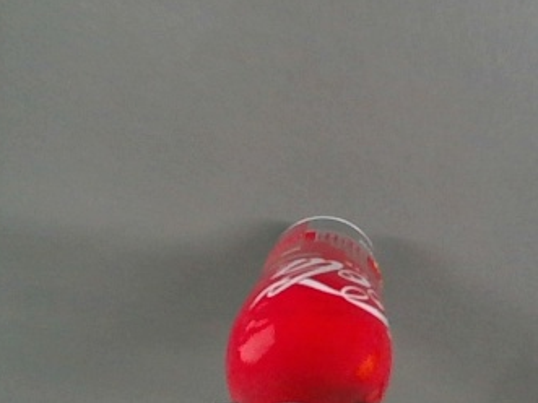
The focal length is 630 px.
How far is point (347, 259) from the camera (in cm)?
23.6
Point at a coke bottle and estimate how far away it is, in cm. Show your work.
Pixel: (311, 346)
Endpoints: (230, 393), (376, 402)
Apparent size = sqrt((376 - 230)**2 + (402 - 393)**2) = 146 px
Actual size ~ 4.1 cm
Distance = focal length * actual size / apparent size = 630 * 4.1 / 146 = 17.7 cm
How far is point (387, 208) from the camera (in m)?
0.35
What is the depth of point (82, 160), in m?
0.35
